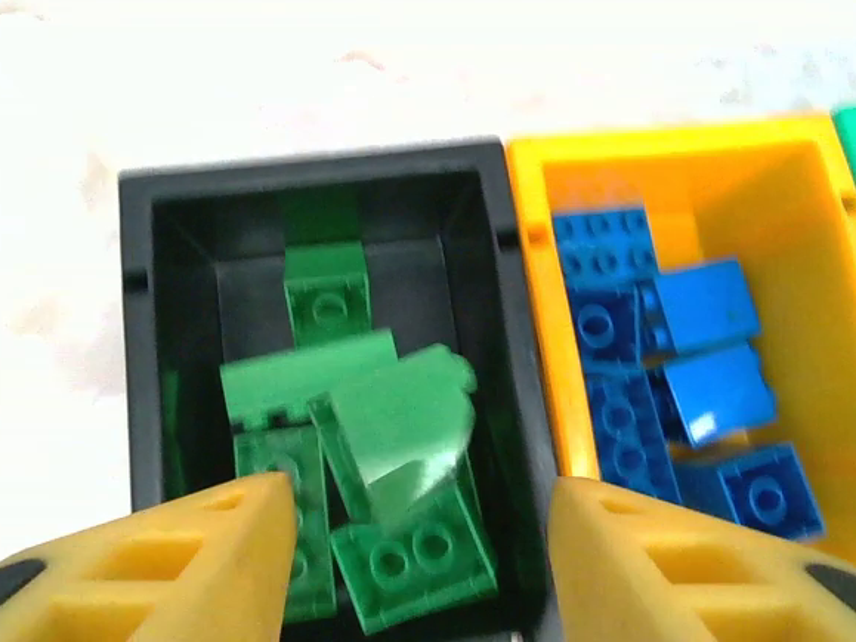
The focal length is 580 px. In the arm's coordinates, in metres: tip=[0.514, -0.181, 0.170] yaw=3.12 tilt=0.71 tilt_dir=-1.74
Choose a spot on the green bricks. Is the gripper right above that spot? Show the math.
Green bricks: at (383, 568)
Going straight down, the gripper lands at: (385, 474)
Gap right in the picture ~ 0.002 m
Gap up in the picture ~ -0.032 m
Picture right, in the arm's axes = (cos(yaw), sin(yaw)) = (cos(3.12), sin(3.12)) = (-1.000, 0.022)
Picture up, in the arm's axes = (-sin(yaw), cos(yaw)) = (-0.022, -1.000)
Move = gap right * picture right + gap up * picture up = 0.002 * (-1.000, 0.022) + (-0.032) * (-0.022, -1.000) = (-0.001, 0.032) m
New position = tip + move = (0.514, -0.181) + (-0.001, 0.032) = (0.513, -0.149) m
Distance to move = sqrt((-0.001)**2 + 0.032**2) = 0.032 m
Lined up (within 0.02 m)? 0.032 >= 0.02, so no
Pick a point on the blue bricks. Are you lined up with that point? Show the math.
Blue bricks: at (694, 391)
Going straight down, the gripper lands at: (385, 474)
Gap right in the picture ~ 0.119 m
Gap up in the picture ~ 0.029 m
Picture right, in the arm's axes = (cos(yaw), sin(yaw)) = (cos(3.12), sin(3.12)) = (-1.000, 0.022)
Picture up, in the arm's axes = (-sin(yaw), cos(yaw)) = (-0.022, -1.000)
Move = gap right * picture right + gap up * picture up = 0.119 * (-1.000, 0.022) + 0.029 * (-0.022, -1.000) = (-0.120, -0.026) m
New position = tip + move = (0.514, -0.181) + (-0.120, -0.026) = (0.394, -0.207) m
Distance to move = sqrt((-0.120)**2 + (-0.026)**2) = 0.123 m
Lined up (within 0.02 m)? 0.123 >= 0.02, so no
